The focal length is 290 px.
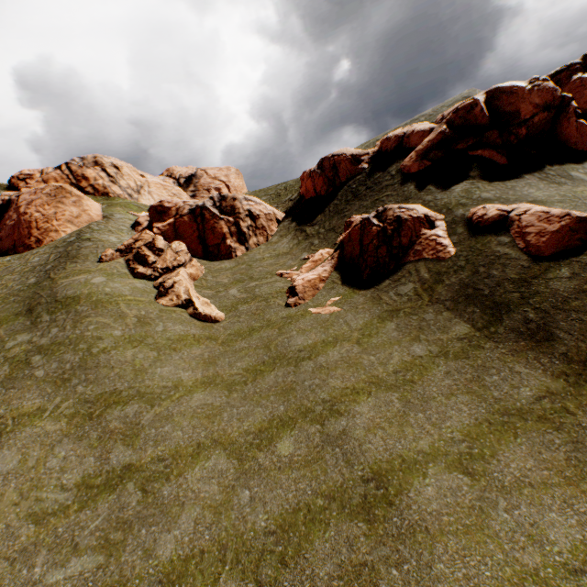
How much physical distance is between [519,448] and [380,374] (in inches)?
180

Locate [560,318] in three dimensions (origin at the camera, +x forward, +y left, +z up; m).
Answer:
(10.53, -9.59, -0.91)

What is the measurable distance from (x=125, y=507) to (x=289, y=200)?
31832 millimetres

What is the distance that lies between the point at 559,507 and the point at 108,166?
199 ft

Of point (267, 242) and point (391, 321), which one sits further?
point (267, 242)

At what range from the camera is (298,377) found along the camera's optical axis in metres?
12.3

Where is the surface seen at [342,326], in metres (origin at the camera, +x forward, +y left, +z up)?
(14.66, -2.45, -1.67)

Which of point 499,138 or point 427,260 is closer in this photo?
point 427,260

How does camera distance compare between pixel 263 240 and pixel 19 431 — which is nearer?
pixel 19 431

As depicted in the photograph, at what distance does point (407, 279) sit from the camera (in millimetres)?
15492

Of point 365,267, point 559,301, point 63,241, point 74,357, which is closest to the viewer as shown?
point 559,301

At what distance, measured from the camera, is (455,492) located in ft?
25.0

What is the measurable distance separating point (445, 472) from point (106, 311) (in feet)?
55.5

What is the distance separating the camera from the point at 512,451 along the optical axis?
8.21 metres

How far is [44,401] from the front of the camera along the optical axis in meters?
12.1

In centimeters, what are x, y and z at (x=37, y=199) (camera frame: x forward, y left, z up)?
(2594, 2265, 831)

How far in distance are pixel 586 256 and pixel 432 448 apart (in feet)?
32.6

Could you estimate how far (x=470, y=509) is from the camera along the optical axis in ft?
23.8

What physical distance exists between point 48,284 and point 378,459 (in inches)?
815

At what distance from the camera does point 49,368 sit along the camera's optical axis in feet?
43.5

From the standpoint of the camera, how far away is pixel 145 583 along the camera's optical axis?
7406 millimetres

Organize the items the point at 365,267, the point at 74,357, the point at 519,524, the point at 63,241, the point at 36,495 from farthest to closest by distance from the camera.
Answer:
the point at 63,241
the point at 365,267
the point at 74,357
the point at 36,495
the point at 519,524

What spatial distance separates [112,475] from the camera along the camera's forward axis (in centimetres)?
980
